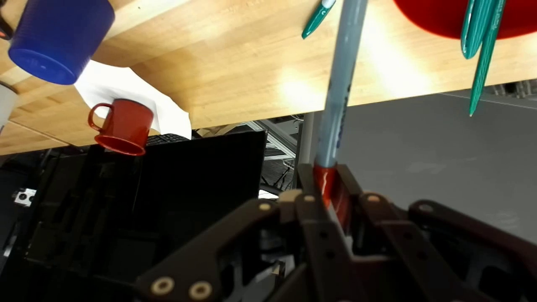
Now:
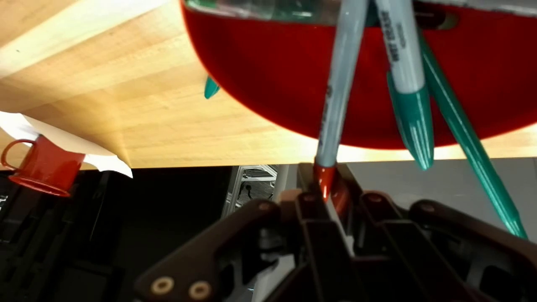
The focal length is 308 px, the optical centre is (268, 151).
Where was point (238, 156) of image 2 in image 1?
[305, 103]
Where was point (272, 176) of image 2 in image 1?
[286, 154]
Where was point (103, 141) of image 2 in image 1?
[178, 100]
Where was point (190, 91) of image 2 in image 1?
[287, 34]
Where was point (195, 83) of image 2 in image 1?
[295, 24]
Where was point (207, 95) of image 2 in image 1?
[305, 33]
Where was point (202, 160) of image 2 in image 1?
[269, 110]
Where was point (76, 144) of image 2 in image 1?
[165, 98]
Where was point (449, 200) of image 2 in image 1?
[464, 163]
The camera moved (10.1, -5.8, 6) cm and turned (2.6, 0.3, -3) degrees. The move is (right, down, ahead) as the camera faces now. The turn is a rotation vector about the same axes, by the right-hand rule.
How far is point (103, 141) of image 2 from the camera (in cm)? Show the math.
Match in image 1: (178, 100)
Lens distortion: small
Corrected for the turn = (178, 100) rotated by (-2.6, -0.3, 3) degrees = (179, 110)
Shift in x = 179 - 103 = 76 px
Pixels from centre = 179 - 268 = -89 px
Depth = (focal length * move right - pixels from centre * move ahead) / shift = (308 * 10.1 - (-89) * 6) / 76 = (3110.8 - (-534)) / 76 = 3644.8 / 76 = 48.0 cm
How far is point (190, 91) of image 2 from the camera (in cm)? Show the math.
Match in image 1: (287, 34)
Lens distortion: small
Corrected for the turn = (287, 34) rotated by (-2.6, -0.3, 3) degrees = (291, 51)
Shift in x = 291 - 190 = 101 px
Pixels from centre = 291 - 268 = 23 px
Depth = (focal length * move right - pixels from centre * move ahead) / shift = (308 * 10.1 - 23 * 6) / 101 = (3110.8 - 138) / 101 = 2972.8 / 101 = 29.4 cm
